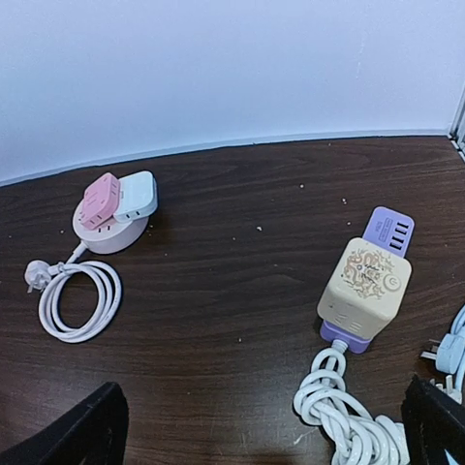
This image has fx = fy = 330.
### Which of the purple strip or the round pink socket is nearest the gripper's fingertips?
the purple strip

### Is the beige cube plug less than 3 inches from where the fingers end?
no

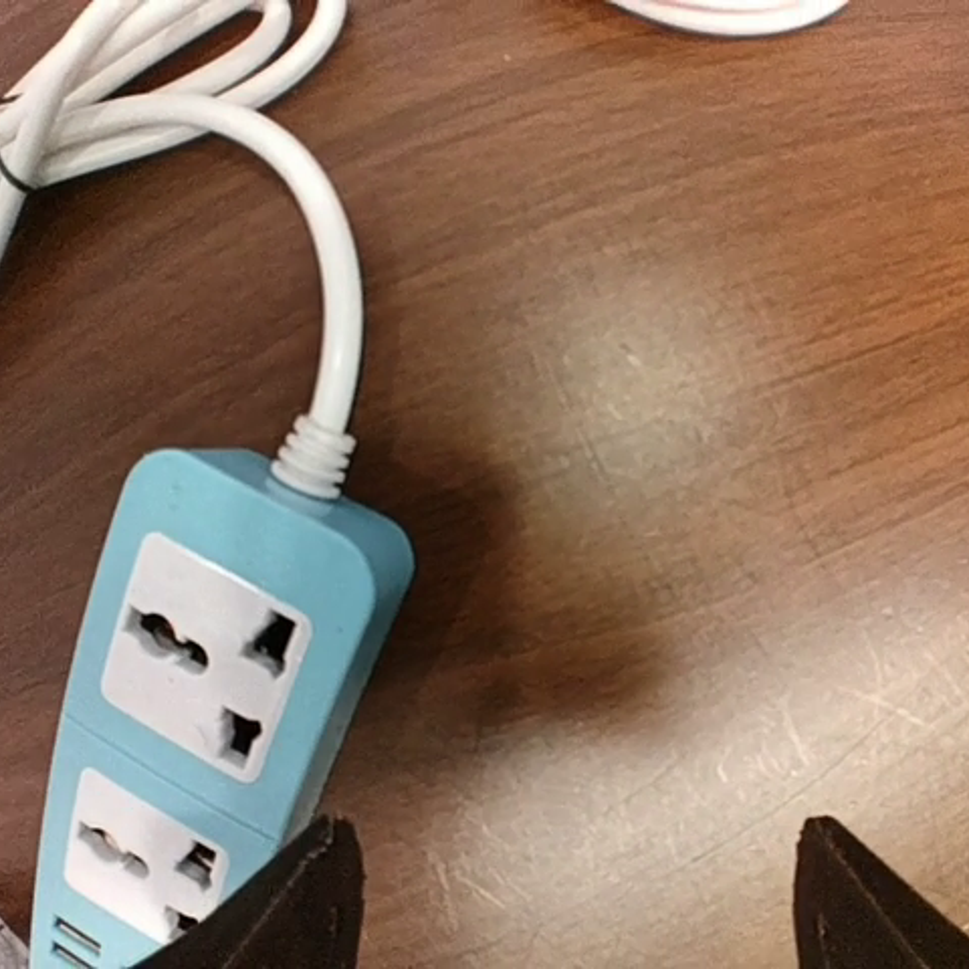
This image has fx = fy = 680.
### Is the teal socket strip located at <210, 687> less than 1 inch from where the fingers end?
no

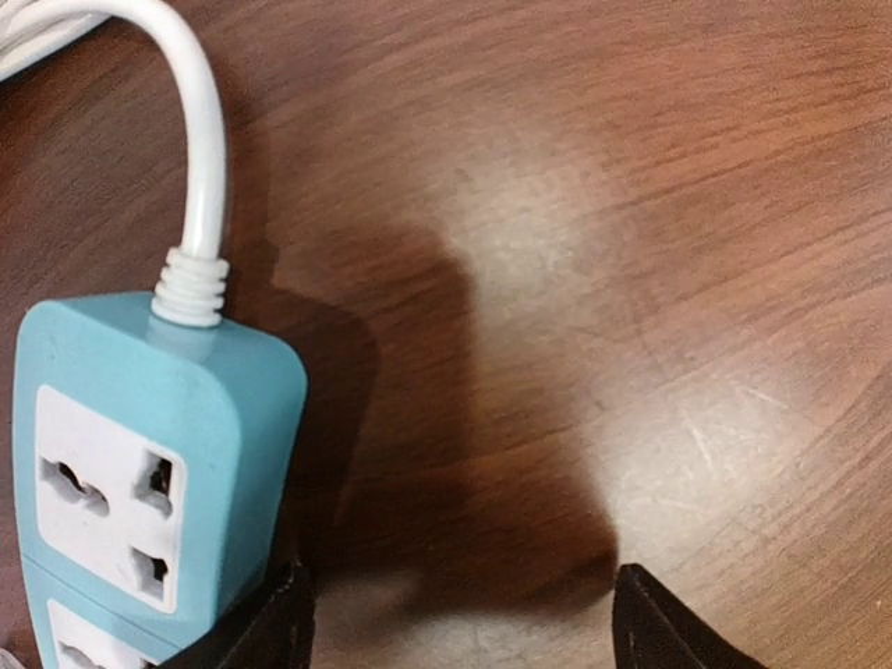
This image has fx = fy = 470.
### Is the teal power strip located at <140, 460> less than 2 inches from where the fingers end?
no

